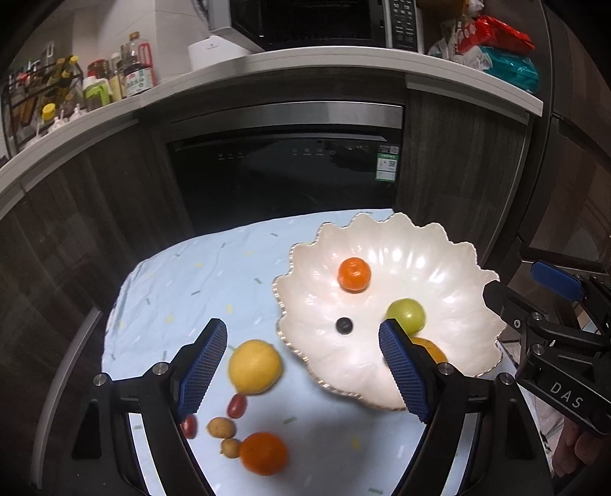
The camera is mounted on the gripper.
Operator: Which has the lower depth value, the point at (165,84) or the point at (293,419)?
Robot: The point at (293,419).
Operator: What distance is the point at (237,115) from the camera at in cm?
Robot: About 43.2cm.
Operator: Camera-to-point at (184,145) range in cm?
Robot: About 50.1cm.
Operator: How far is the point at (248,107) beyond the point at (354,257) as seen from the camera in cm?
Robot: About 10.3cm.
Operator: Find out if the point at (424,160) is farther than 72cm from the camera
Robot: No.
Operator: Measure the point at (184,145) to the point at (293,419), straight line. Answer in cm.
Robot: About 62.7cm.
